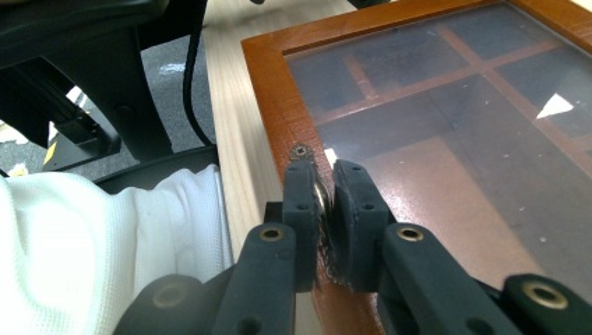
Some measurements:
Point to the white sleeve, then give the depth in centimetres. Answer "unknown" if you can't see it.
x=84, y=244, 25 centimeters

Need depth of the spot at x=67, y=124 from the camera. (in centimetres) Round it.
124

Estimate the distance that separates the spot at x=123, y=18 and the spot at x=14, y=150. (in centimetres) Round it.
161

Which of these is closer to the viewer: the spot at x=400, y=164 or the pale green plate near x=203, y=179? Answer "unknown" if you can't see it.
unknown

